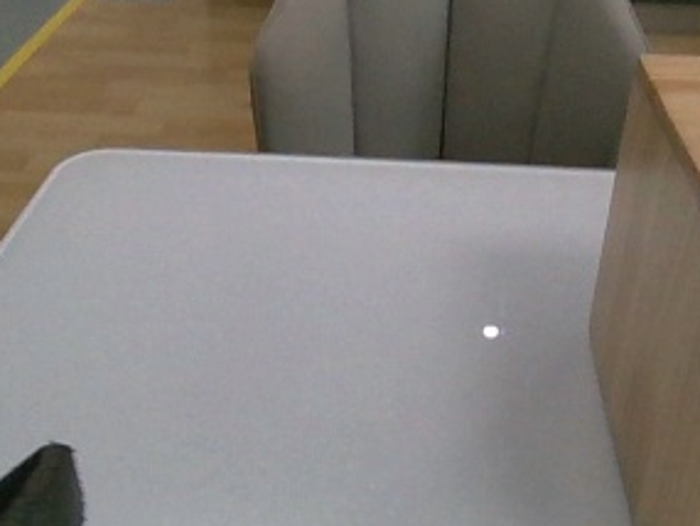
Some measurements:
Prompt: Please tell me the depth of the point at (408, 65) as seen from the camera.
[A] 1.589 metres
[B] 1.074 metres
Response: [B]

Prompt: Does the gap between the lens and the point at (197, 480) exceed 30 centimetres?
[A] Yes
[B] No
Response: [A]

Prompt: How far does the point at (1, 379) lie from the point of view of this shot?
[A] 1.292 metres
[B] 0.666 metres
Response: [B]

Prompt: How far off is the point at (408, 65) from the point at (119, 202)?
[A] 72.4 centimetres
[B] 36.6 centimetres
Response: [B]

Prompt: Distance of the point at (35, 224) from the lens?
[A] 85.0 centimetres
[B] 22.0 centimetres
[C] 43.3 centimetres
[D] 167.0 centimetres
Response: [A]

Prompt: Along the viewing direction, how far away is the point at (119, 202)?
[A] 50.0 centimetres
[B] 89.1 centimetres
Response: [B]

